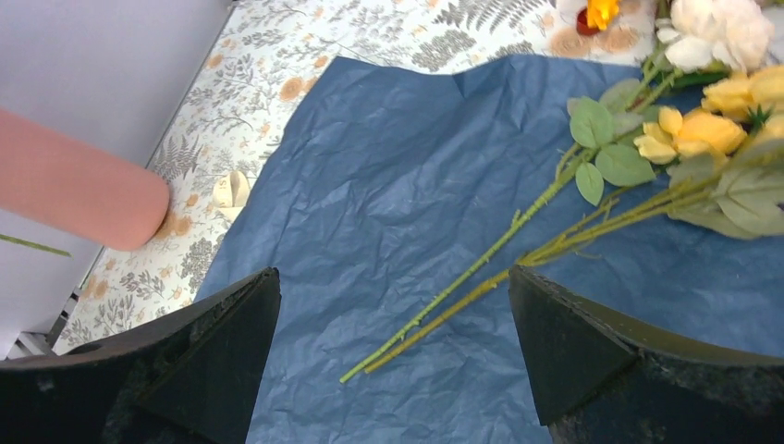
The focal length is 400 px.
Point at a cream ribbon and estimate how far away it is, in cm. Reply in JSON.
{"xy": [232, 187], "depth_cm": 51.7}
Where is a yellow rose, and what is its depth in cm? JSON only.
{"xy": [698, 133], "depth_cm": 27.3}
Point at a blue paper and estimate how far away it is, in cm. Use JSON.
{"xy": [412, 159], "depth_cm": 39.5}
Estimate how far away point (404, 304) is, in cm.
35.5
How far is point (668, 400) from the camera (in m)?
0.062
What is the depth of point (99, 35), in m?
0.618
